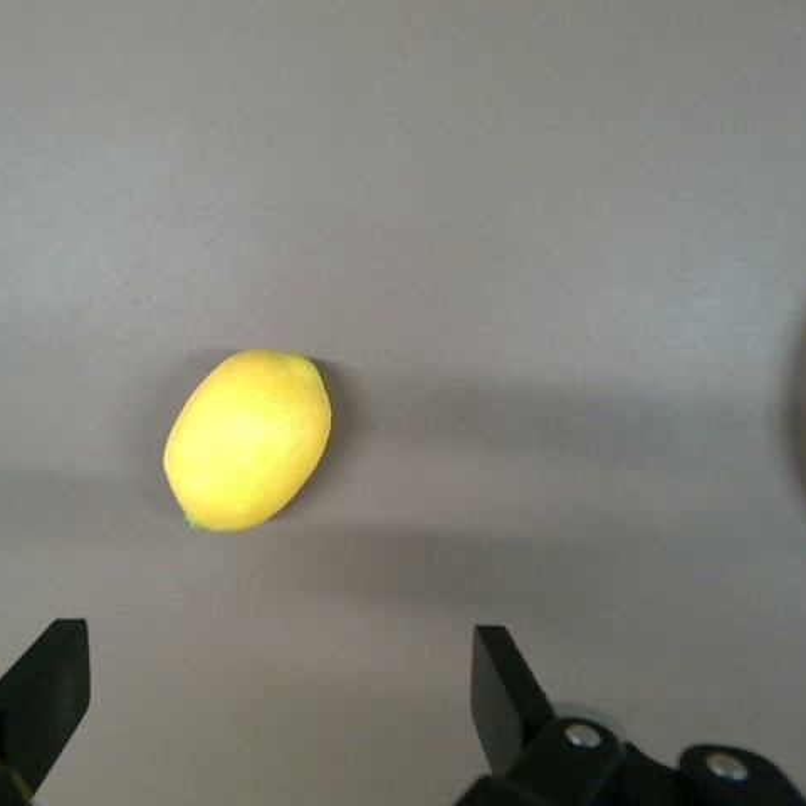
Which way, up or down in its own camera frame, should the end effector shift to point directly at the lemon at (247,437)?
Up.
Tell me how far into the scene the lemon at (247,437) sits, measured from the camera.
265 millimetres.
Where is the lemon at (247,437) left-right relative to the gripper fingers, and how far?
Left: 20 millimetres.
